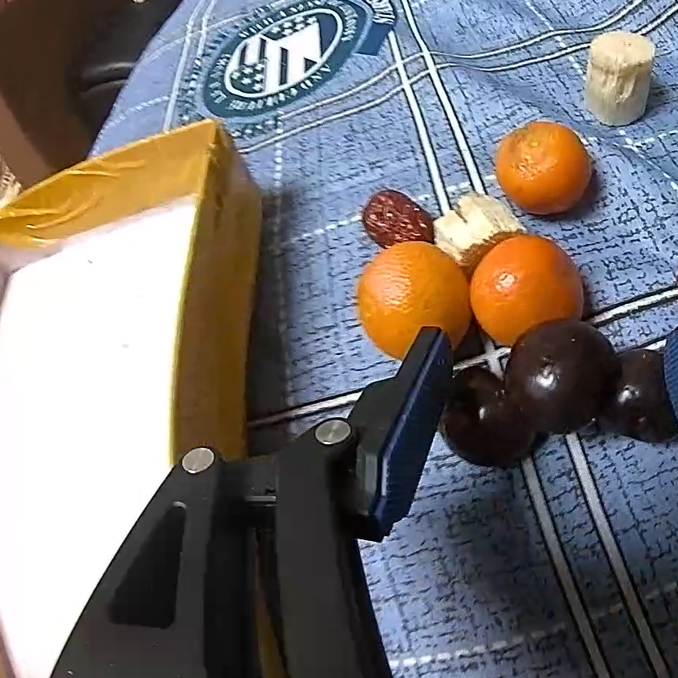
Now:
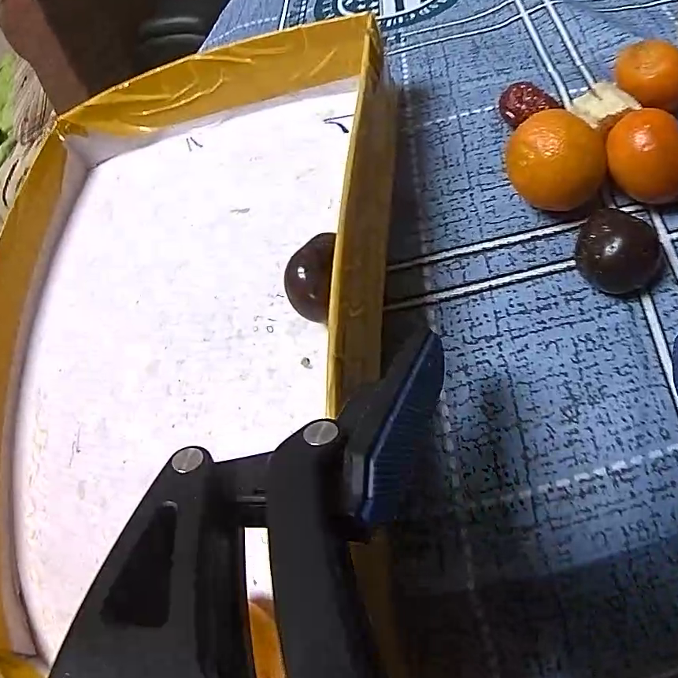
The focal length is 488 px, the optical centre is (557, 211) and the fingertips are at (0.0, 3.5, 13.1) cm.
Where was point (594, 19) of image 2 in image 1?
[483, 86]
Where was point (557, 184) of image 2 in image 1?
[407, 343]
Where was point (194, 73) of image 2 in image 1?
[73, 188]
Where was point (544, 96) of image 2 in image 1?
[410, 208]
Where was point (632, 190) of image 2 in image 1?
[502, 340]
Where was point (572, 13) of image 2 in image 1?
[457, 81]
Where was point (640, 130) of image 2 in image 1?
[508, 269]
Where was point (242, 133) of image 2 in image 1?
[124, 248]
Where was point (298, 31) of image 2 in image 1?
[154, 141]
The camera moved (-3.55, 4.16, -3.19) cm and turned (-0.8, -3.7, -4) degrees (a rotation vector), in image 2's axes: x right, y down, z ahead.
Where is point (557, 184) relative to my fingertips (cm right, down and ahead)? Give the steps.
Match in image 1: (407, 343)
Lens distortion: small
Without the rotation = (407, 343) rotated by (0.8, 3.7, 4) degrees = (433, 324)
Shift in y = 324 - 184 = 140 px
Pixels from centre = 324 - 211 = 113 px
Depth = (focal length * move down - pixels from centre * move ahead) / shift = (488 * 4.16 - 113 * (-3.19)) / 140 = (2030.08 - (-360.47)) / 140 = 2390.55 / 140 = 17.1 cm
Right of the camera = (x - centre x) * depth / focal length = (557 - 557) * 17.1 / 488 = 0.0 cm
Down from the camera = (y - centre y) * depth / focal length = (184 - 211) * 17.1 / 488 = -0.9 cm
Offset = (right, down, depth) - fingertips = (0.0, -0.9, 17.1) - (0.0, 3.5, 13.1) = (0.0, -4.4, 4.0) cm
Between the fingers? no
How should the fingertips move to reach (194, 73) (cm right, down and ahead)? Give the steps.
Match in image 1: (73, 188)
Lens distortion: too large to triangulate
Estimated depth ~ 19.5 cm
Right of the camera ~ -19.0 cm
Down from the camera ~ -7.2 cm
Offset = (right, down, depth) - fingertips = (-19.0, -7.2, 19.5) - (0.0, 3.5, 13.1) = (-19.0, -10.7, 6.4) cm
Between the fingers? no
